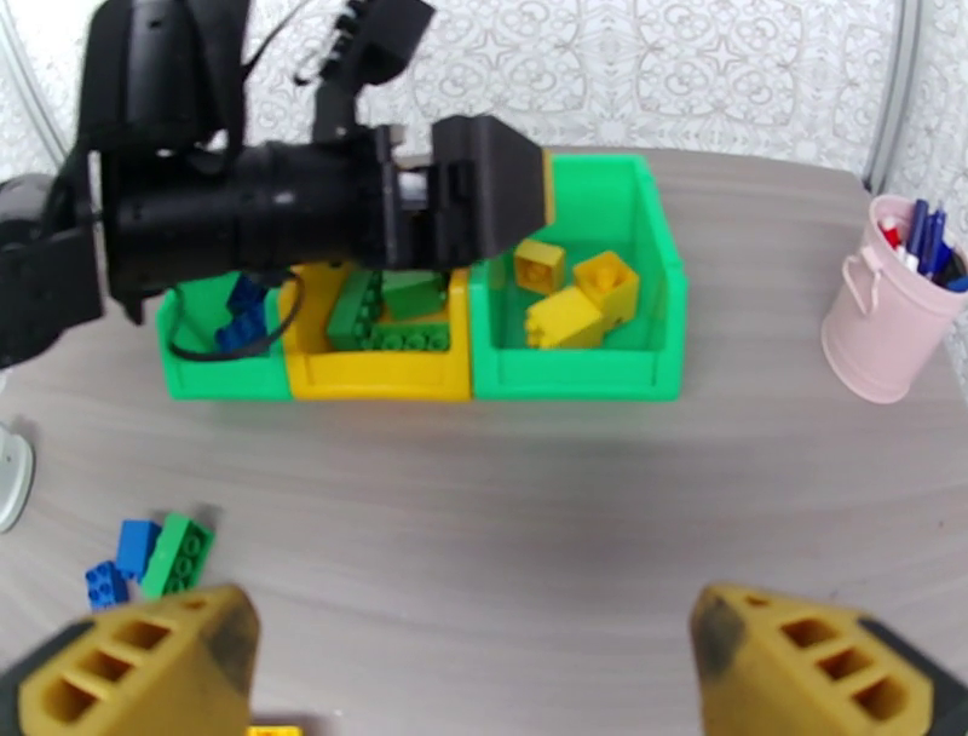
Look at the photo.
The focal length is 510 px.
> To push the yellow plastic bin at column 321, row 374 aside, should the gripper travel along the right or left part of the frame?
left
> If I exchange the positions of the yellow brick at column 563, row 320 and the short blue brick at column 139, row 535, which way does the yellow brick at column 563, row 320 travel in this photo, left or right?
left
> Measured horizontally, which is nearer the left border of the photo: the short blue brick at column 139, row 535 or the yellow brick at column 563, row 320?
the short blue brick
> If this photo were printed mirror-reversed across a two-page spread, which page would the yellow plastic bin at column 321, row 374 be on, left or right?
right
